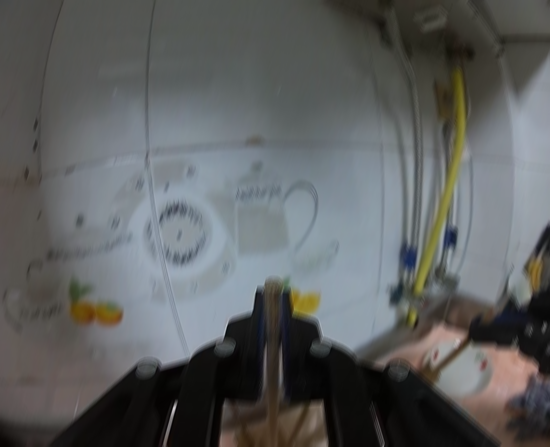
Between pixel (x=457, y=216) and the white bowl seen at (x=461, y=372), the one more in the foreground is the white bowl seen at (x=461, y=372).
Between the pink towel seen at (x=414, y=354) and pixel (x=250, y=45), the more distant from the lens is the pink towel seen at (x=414, y=354).
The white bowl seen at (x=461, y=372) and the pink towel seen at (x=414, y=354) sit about five inches from each other.
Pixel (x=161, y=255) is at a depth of ten inches.
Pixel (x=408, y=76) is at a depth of eleven inches.
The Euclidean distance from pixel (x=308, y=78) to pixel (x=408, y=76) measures six inches.
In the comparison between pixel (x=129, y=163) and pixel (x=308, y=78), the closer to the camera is pixel (x=129, y=163).
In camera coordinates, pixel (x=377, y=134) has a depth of fourteen inches.
